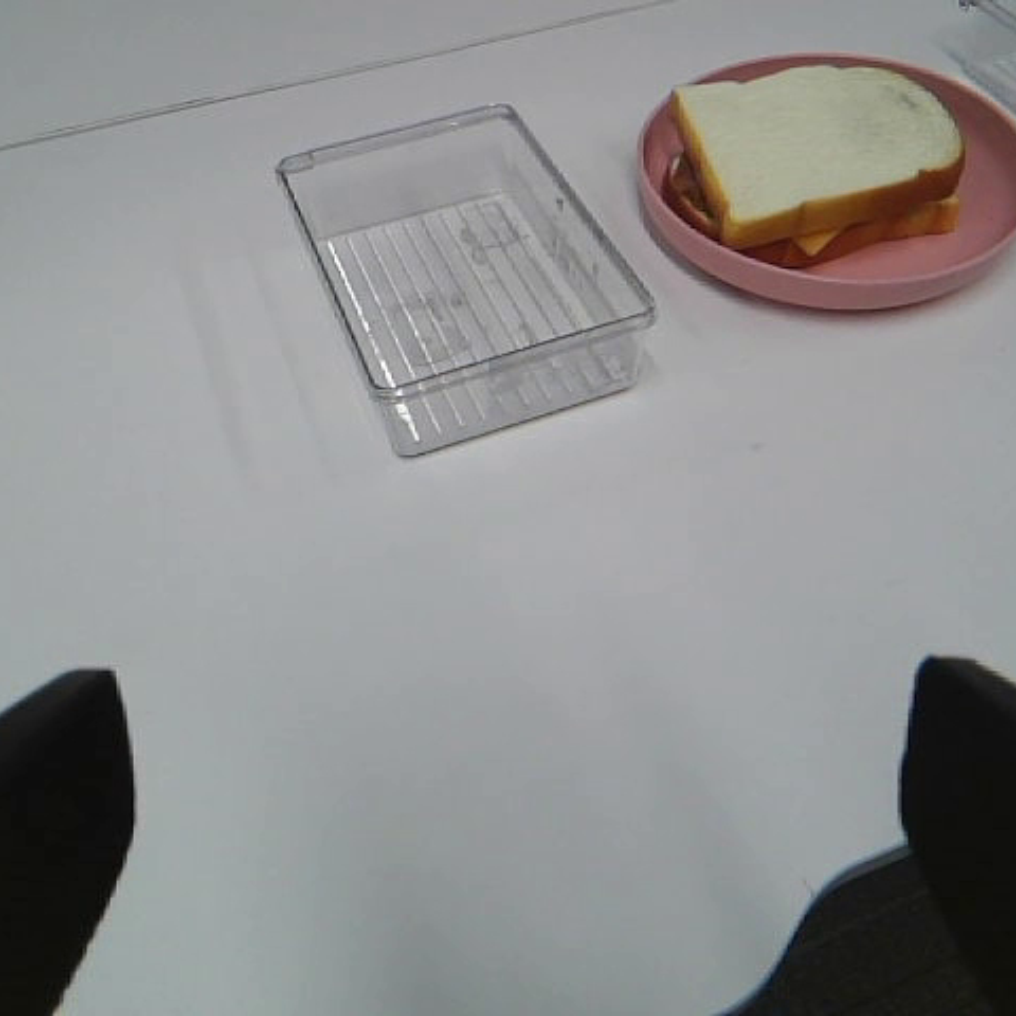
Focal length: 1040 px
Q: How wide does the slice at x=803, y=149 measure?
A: Around 5.4 inches.
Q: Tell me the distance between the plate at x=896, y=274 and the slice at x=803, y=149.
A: Around 3.1 inches.
